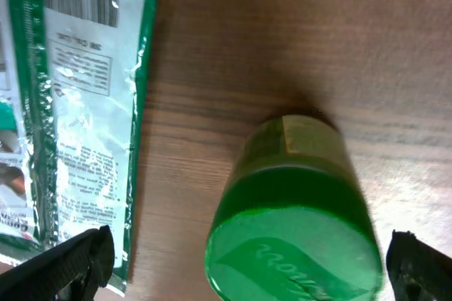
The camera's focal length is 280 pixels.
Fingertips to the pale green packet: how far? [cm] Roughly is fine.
I'd put it at 14 cm.
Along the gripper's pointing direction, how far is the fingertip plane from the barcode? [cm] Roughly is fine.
8 cm ahead.
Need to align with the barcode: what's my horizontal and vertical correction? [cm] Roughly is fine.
7 cm left and 8 cm up.
